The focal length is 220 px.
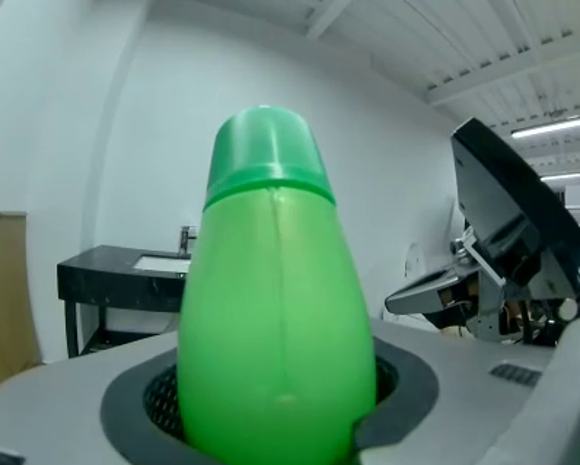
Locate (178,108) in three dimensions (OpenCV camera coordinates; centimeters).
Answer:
(-67.4, -74.8, 110.5)

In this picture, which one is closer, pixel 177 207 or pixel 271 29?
pixel 177 207

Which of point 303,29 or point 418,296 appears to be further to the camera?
point 303,29

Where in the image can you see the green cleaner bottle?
(273, 328)

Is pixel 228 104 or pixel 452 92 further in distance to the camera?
pixel 452 92

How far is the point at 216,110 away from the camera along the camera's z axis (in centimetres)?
120.8

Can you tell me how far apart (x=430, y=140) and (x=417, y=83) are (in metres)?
0.694

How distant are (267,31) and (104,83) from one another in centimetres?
125.5

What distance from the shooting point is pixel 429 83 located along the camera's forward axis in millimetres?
2068

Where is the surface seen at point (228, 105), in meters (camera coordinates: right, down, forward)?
(-0.392, -0.815, 1.236)

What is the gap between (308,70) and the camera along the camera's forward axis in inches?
57.53

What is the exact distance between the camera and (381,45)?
159.9cm

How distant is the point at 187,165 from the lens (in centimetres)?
117.9

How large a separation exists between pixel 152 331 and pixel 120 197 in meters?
0.828

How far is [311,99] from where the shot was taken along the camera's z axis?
1.495m

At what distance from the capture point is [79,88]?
0.683 metres

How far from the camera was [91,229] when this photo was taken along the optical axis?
3.021ft

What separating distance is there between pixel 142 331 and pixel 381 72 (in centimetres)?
296.9
